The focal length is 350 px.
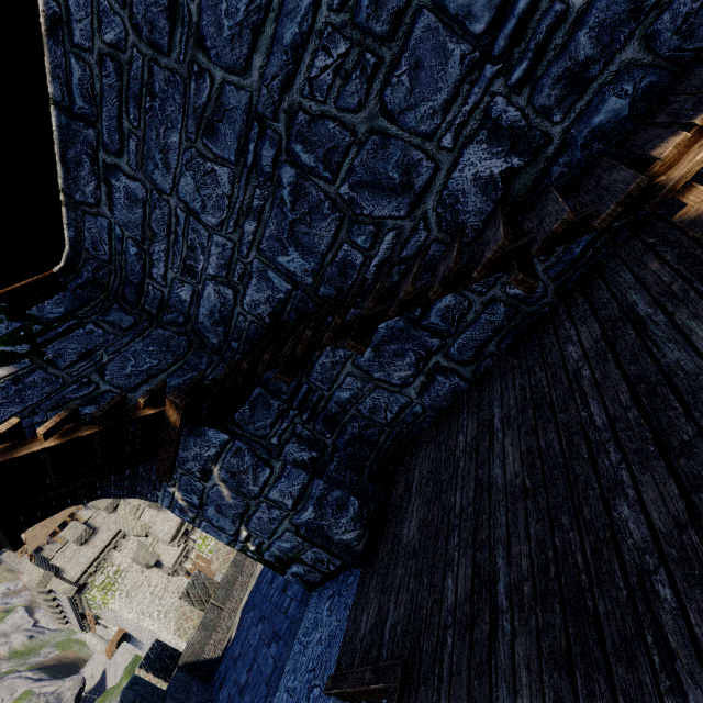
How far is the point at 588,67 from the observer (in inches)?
102

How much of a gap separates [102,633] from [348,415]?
176ft

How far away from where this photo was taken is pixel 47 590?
1124 inches

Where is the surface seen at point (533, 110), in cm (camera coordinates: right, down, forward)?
(145, -193, 281)

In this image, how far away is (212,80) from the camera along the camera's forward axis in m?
3.39

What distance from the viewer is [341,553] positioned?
4449 mm

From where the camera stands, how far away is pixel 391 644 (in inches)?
118

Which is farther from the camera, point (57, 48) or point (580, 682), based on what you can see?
point (57, 48)

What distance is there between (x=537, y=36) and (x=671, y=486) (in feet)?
10.1

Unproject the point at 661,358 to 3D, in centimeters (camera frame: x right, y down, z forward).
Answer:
(184, 4, 208)

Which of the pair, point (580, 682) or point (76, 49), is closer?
point (580, 682)

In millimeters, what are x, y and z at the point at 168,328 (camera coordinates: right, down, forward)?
(-2807, -346, 5395)

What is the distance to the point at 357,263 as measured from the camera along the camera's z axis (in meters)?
4.00

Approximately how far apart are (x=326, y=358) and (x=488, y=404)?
87.4 inches

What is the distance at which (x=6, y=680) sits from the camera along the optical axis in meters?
65.2

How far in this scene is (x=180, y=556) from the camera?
3027 centimetres

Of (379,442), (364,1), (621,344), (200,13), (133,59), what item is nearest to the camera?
(621,344)

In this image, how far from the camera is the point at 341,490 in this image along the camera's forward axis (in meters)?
4.71

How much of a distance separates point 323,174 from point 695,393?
3.37 meters

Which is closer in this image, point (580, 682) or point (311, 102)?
point (580, 682)

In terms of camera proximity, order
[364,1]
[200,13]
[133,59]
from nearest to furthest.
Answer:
[364,1] < [200,13] < [133,59]

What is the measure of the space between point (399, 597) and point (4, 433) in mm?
3648

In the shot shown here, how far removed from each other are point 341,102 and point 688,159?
260 centimetres
